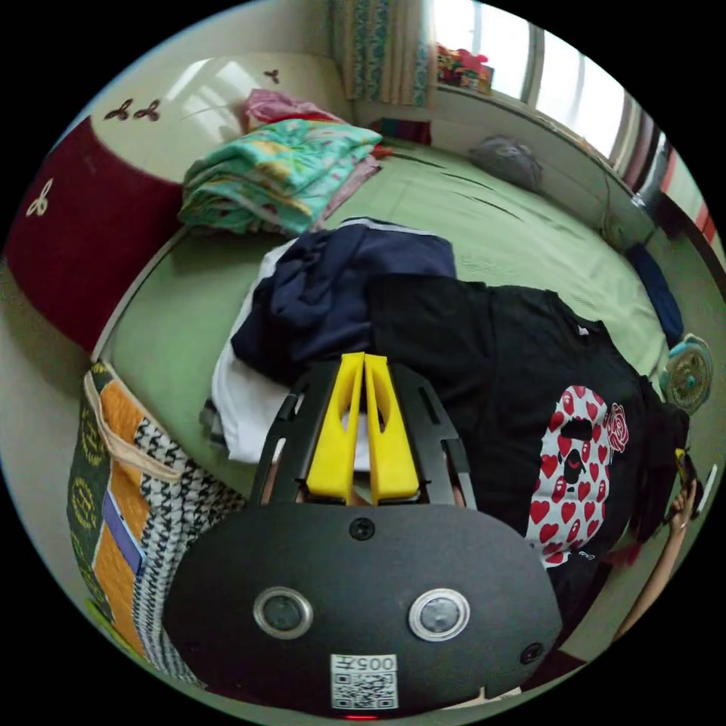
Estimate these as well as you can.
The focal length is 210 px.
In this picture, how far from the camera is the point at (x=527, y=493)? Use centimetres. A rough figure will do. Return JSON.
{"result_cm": 21}

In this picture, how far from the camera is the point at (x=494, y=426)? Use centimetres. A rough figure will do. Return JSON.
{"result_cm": 23}

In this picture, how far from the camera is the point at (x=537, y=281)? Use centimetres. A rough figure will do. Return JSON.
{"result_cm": 33}

